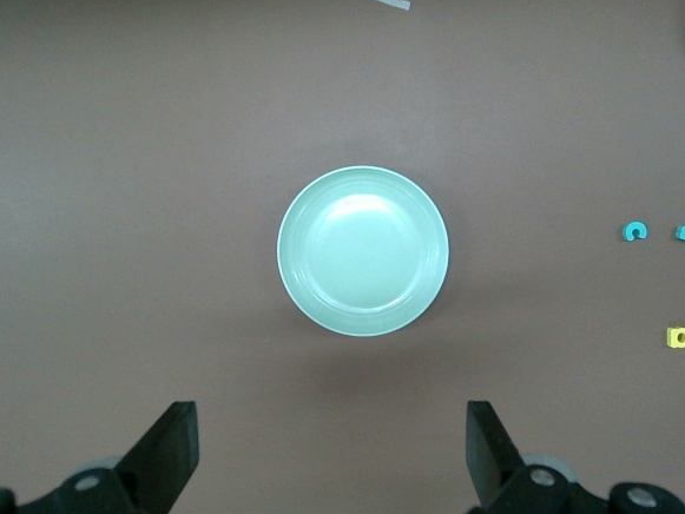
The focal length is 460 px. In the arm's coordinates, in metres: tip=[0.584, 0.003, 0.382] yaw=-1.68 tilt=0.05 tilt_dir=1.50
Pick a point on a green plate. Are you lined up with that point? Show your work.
Green plate: at (362, 242)
Going straight down, the gripper lands at: (369, 262)
Error right in the picture: about -0.008 m
Error up in the picture: about 0.024 m
Picture right, in the arm's axes = (cos(yaw), sin(yaw)) = (cos(-1.68), sin(-1.68)) = (-0.109, -0.994)
Picture up, in the arm's axes = (-sin(yaw), cos(yaw)) = (0.994, -0.109)
Move = error right * picture right + error up * picture up = -0.008 * (-0.109, -0.994) + 0.024 * (0.994, -0.109) = (0.025, 0.005) m
Target = tip + move = (0.584, 0.003) + (0.025, 0.005) = (0.609, 0.008) m
Length of the move = sqrt(0.025^2 + 0.005^2) = 0.025 m
Lined up (within 0.02 m)? 0.025 >= 0.02, so no
